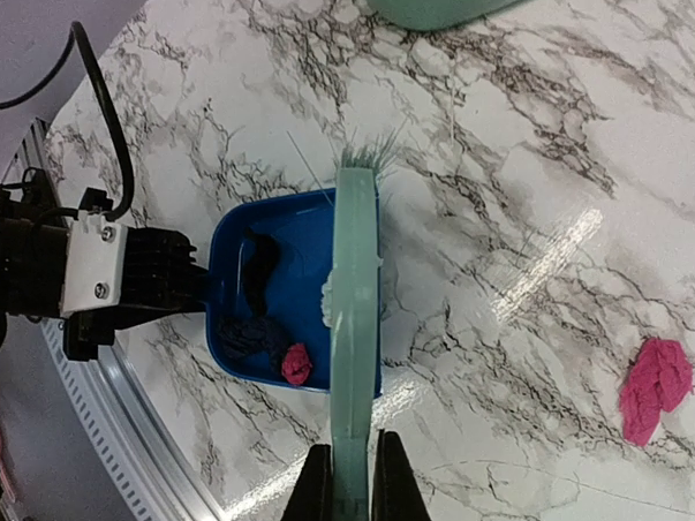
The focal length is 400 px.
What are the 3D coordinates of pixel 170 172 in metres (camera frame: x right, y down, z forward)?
(-0.164, -0.082, 0.337)

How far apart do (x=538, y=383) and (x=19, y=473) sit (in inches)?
27.27

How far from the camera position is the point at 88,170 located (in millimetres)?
387

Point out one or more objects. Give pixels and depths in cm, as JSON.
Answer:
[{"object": "red scrap", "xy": [294, 361], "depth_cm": 23.0}, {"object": "mint-green hand brush", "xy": [354, 309], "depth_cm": 8.3}, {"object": "blue dustpan", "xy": [291, 273], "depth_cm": 25.9}]

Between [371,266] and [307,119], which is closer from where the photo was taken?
[371,266]

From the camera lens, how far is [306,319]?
0.819 ft

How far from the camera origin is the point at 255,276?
0.847 ft

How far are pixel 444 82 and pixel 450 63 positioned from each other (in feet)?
0.06

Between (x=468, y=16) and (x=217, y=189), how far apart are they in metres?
0.24

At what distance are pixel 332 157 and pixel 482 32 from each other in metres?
0.15

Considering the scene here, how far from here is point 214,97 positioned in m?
0.33

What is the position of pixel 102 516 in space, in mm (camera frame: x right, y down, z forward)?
(-281, 299, 331)

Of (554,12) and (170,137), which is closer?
(554,12)

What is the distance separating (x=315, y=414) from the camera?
26.6cm

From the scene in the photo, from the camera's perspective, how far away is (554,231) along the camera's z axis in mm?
230

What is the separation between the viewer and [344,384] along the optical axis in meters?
0.08

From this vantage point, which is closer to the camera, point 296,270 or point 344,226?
point 344,226

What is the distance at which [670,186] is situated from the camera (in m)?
0.20
